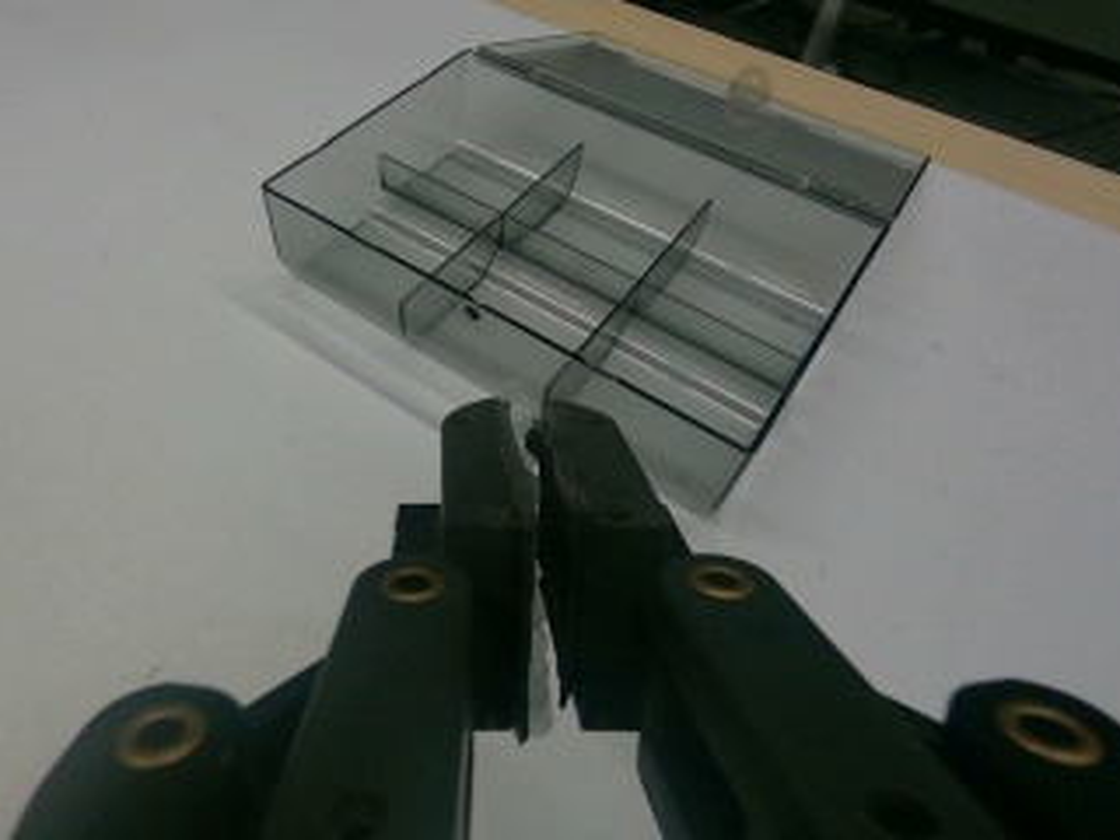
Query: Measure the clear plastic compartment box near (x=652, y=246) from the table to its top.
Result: 1.8 in
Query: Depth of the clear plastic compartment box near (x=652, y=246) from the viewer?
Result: 12.3 in
